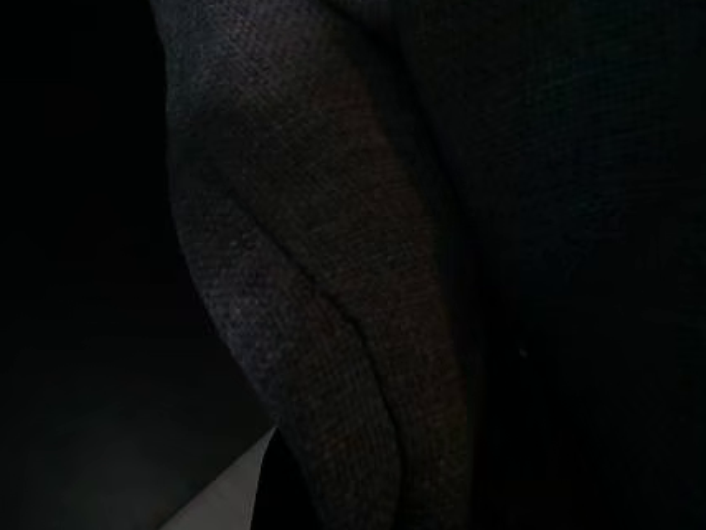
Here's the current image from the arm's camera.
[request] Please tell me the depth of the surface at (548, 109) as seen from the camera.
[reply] 6 centimetres
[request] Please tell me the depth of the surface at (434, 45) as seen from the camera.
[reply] 7 centimetres
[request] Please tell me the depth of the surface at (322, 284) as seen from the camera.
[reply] 6 centimetres
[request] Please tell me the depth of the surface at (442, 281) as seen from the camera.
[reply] 7 centimetres
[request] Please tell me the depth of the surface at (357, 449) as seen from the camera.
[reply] 6 centimetres
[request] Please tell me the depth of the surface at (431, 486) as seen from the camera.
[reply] 7 centimetres
